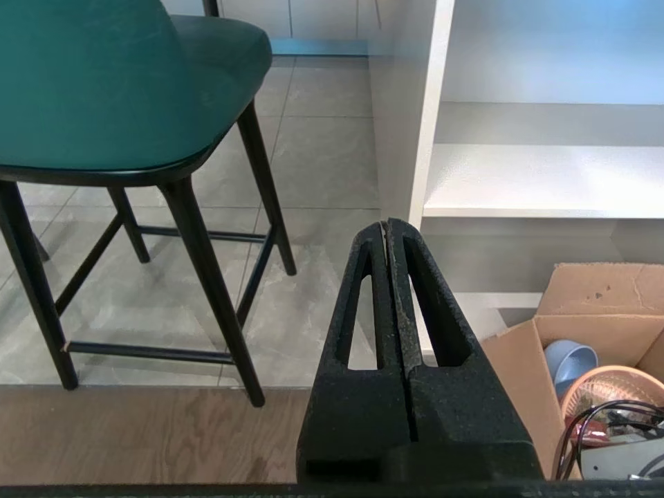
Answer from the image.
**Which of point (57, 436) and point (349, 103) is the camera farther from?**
point (349, 103)

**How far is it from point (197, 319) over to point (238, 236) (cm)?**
21.9

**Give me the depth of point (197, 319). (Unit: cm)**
107.5

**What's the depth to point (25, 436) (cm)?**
88.1

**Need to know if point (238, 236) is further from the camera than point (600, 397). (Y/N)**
Y

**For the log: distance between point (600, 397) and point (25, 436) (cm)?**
106.3

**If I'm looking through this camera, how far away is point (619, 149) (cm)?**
72.3

